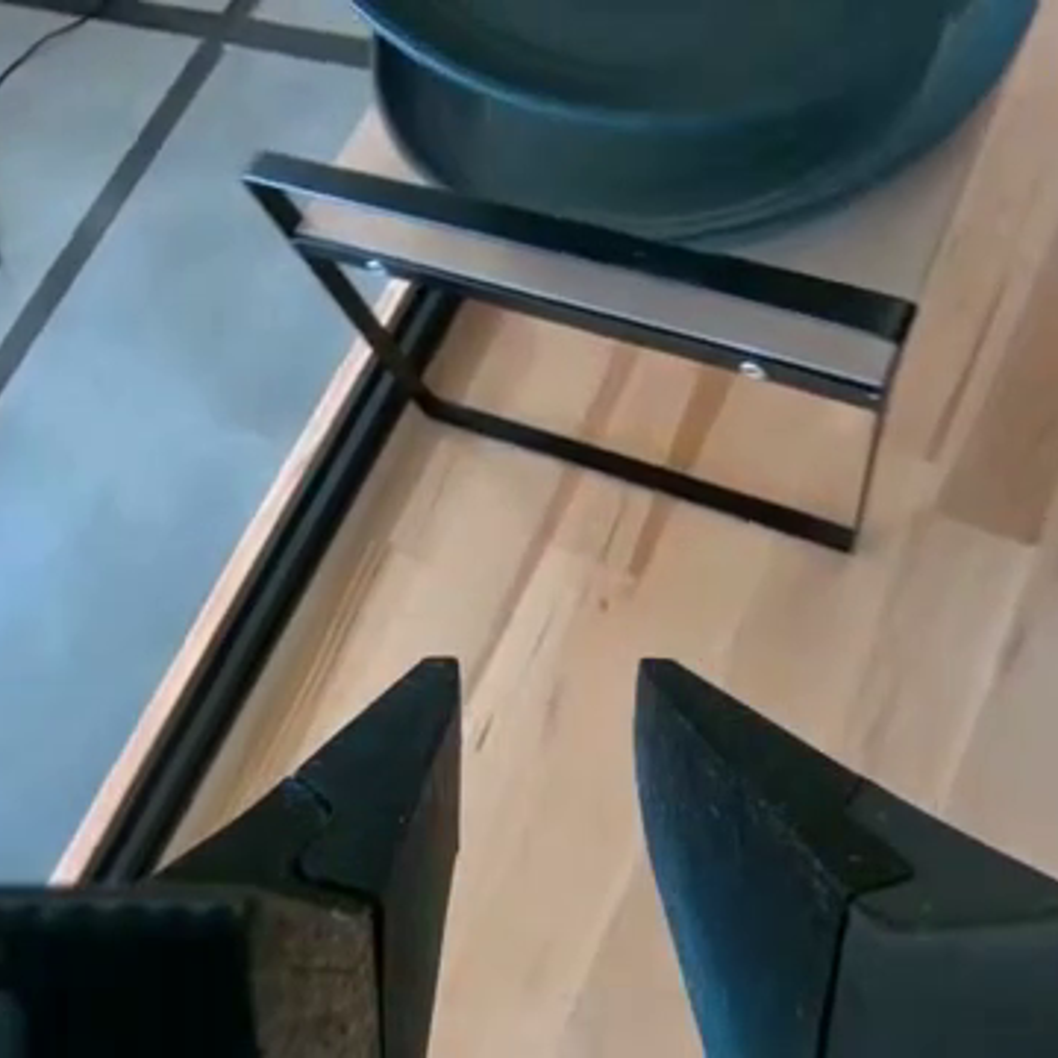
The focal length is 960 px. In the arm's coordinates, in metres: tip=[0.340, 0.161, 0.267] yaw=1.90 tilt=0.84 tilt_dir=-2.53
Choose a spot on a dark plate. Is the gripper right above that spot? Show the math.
Dark plate: pixel (674, 180)
Spot straight below the gripper: (727, 899)
Offset right in the image: about 0.018 m (as if seen from straight overhead; perspective puts the point's pixel left of the landing spot)
Offset up in the image: about 0.169 m
Image right, in the arm's axes = (cos(yaw), sin(yaw)) = (cos(1.90), sin(1.90)) = (-0.323, 0.946)
Image up, in the arm's axes = (-sin(yaw), cos(yaw)) = (-0.946, -0.323)
Move = offset right * image right + offset up * image up = 0.018 * (-0.323, 0.946) + 0.169 * (-0.946, -0.323) = (-0.166, -0.038) m
New position = tip + move = (0.340, 0.161) + (-0.166, -0.038) = (0.174, 0.123) m
Length of the move = sqrt((-0.166)^2 + (-0.038)^2) = 0.170 m
Lined up (within 0.02 m)? 0.170 >= 0.02, so no
